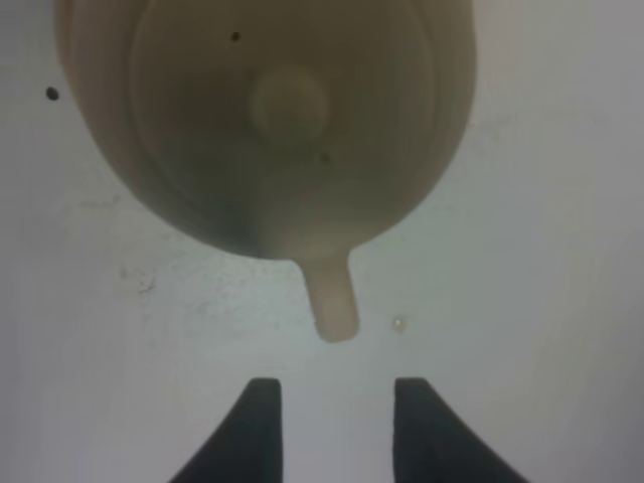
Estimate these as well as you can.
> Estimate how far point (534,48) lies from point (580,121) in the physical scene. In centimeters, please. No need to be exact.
Approx. 3 cm
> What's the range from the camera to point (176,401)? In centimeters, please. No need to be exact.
Approx. 23 cm
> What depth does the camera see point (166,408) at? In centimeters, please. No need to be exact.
Approx. 23 cm
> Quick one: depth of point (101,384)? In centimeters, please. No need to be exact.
Approx. 22 cm
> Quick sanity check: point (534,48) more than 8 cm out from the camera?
Yes
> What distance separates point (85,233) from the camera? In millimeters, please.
Approx. 196 mm
